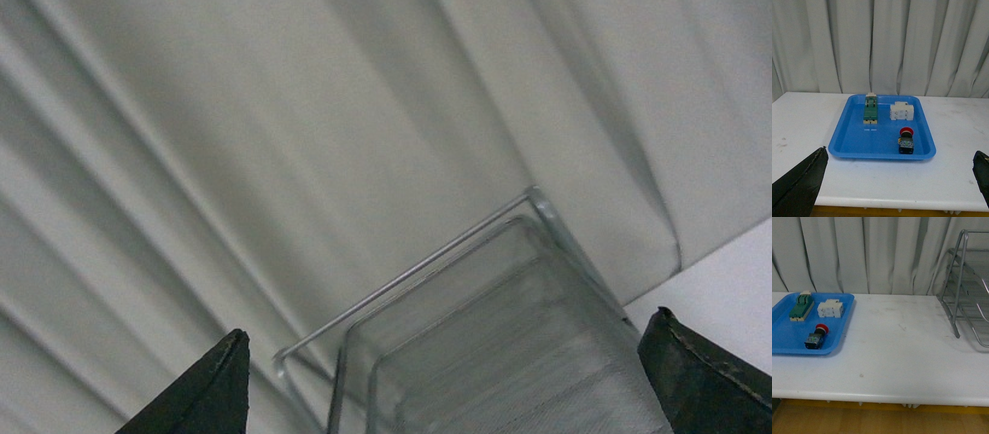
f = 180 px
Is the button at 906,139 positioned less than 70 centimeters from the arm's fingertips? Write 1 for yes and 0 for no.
1
